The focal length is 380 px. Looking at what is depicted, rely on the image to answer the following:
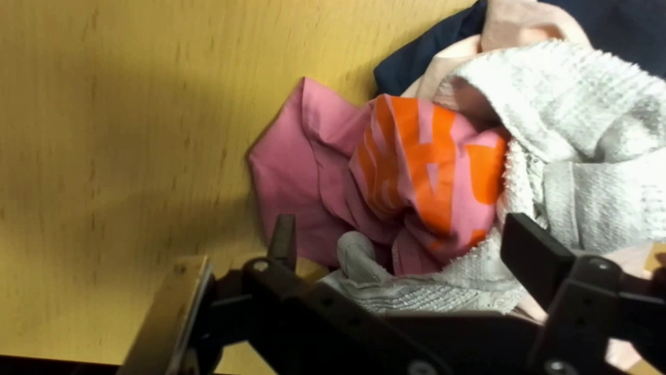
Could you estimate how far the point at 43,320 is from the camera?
0.373 meters

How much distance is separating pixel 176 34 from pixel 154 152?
3.81 inches

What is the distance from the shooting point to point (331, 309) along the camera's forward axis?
8.6 centimetres

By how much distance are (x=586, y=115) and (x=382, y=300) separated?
0.489ft

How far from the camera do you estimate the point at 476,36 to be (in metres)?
0.247

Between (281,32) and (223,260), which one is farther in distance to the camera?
(223,260)

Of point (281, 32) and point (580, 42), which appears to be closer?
point (580, 42)

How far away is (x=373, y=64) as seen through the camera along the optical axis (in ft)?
0.995

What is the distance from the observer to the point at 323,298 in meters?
0.091

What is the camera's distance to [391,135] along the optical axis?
22.2cm

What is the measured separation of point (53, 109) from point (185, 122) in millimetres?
101

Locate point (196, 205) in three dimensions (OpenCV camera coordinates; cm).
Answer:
(-12.1, 1.5, 33.8)

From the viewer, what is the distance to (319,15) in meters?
0.288

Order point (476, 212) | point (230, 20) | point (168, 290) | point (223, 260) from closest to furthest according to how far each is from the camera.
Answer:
point (168, 290), point (476, 212), point (230, 20), point (223, 260)

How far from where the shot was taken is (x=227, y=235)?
35.1 centimetres

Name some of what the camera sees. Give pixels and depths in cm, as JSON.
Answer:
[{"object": "towel", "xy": [583, 129], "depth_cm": 19.4}]

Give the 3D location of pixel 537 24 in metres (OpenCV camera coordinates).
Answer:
(0.116, -0.093, 0.216)

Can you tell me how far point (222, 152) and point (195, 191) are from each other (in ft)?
0.144
